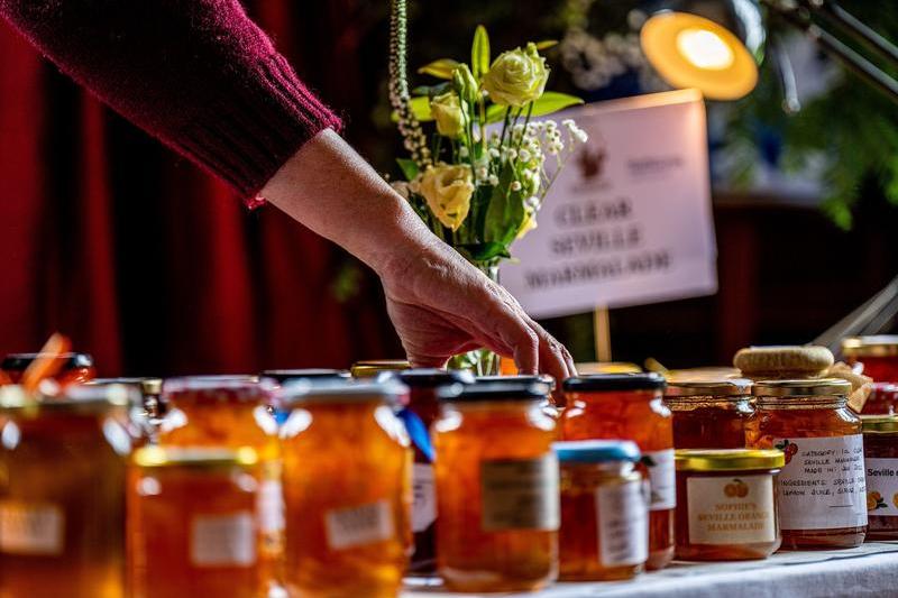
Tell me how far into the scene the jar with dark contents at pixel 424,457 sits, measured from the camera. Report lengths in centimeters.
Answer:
115.3 cm
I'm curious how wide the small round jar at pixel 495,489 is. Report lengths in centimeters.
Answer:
6.8 cm
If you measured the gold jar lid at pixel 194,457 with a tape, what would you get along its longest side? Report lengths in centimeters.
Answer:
6.7 cm
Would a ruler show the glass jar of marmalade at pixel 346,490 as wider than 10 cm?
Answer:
No
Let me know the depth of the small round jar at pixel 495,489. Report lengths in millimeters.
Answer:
1067 mm
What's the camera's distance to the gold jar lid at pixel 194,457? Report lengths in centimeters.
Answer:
100.4 cm
